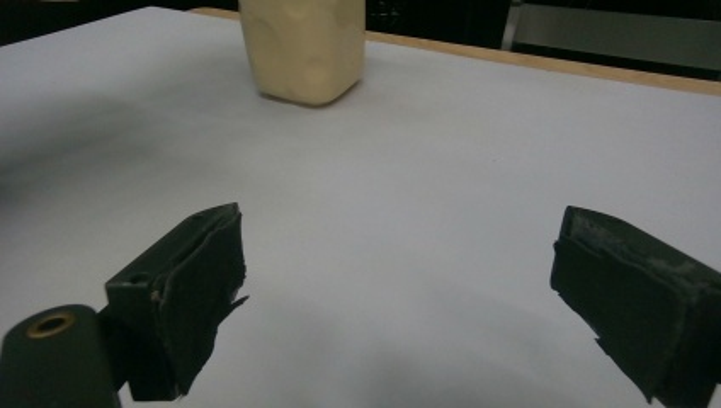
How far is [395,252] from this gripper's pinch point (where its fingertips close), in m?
0.082

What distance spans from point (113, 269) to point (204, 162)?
0.095 m

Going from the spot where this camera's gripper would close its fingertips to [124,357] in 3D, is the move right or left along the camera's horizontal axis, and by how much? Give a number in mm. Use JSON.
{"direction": "left", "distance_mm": 48}

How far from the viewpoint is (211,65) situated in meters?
0.391

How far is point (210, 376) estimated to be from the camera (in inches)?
5.71

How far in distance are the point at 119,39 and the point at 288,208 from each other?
16.16 inches

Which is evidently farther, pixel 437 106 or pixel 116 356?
pixel 437 106

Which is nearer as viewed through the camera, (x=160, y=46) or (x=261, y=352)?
(x=261, y=352)

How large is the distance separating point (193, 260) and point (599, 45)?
176.7 cm

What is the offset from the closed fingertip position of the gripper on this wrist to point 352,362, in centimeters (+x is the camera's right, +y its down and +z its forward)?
(-1.2, 5.7, 3.6)

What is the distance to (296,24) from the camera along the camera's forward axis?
263 millimetres

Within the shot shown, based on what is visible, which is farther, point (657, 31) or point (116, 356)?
point (657, 31)

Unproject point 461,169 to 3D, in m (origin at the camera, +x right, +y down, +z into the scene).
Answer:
(0.067, -0.023, 0.244)

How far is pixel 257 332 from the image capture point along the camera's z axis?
159mm

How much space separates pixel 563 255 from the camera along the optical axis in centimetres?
8.8

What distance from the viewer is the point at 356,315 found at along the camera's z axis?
164mm

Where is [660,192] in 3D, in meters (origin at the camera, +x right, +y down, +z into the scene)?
(0.181, -0.006, 0.221)

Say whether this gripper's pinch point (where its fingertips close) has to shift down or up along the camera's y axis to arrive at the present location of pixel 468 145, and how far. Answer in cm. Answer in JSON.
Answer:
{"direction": "up", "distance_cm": 4.8}

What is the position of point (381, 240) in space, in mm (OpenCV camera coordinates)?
(12, 20, 198)

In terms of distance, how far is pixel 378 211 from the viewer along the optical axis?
214mm

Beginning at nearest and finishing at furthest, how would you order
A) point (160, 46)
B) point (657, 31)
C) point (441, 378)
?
1. point (441, 378)
2. point (160, 46)
3. point (657, 31)

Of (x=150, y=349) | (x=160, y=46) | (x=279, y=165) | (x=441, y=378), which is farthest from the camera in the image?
(x=160, y=46)

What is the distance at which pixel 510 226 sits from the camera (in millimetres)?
203

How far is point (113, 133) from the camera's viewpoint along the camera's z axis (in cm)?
28.7

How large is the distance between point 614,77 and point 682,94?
8.4 cm

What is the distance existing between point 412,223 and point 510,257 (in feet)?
0.176

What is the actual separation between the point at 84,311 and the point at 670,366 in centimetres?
9.9
